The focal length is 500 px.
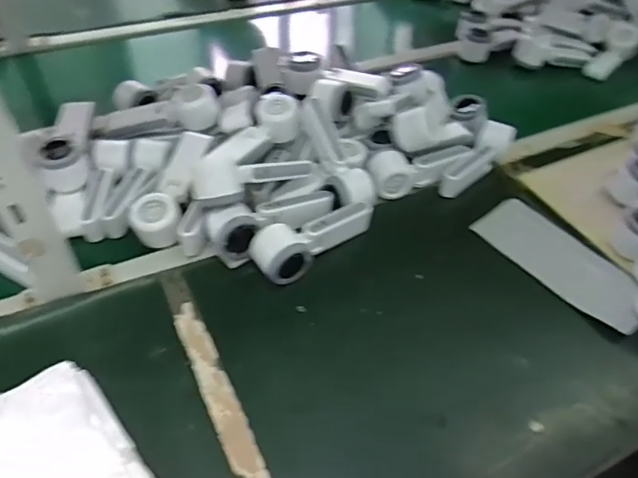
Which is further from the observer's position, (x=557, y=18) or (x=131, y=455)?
(x=557, y=18)

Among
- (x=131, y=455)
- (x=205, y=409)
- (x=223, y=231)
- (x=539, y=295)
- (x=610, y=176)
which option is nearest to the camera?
(x=131, y=455)

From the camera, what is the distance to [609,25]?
1.066m

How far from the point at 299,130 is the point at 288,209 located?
14.3cm

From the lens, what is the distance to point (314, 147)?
0.704 metres

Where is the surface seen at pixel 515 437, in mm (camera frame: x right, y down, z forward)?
(186, 188, 476)

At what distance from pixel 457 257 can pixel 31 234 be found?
1.943 feet

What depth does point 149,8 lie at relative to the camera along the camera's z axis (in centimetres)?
131.0

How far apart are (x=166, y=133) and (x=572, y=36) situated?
2.823ft

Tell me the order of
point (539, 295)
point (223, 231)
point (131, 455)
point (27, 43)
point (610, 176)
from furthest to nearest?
point (27, 43) > point (610, 176) > point (539, 295) > point (223, 231) > point (131, 455)

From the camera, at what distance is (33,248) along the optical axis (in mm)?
495

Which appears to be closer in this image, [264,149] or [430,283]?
[264,149]

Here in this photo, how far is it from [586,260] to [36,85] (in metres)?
1.082

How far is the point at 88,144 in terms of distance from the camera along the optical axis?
2.265 feet

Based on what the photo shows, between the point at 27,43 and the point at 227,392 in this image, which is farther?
the point at 27,43

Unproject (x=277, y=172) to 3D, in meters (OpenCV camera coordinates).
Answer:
(-0.054, -0.087, 0.652)

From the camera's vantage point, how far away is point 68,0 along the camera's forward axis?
1258 millimetres

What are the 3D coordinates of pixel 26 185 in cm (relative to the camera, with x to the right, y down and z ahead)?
(-27.5, -5.0, 46.6)

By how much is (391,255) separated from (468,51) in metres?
0.449

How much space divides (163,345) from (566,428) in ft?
1.362

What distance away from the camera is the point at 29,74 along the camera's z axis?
1.030 metres

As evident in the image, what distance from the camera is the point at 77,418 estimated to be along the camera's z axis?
0.439 metres

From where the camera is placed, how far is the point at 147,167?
27.43 inches
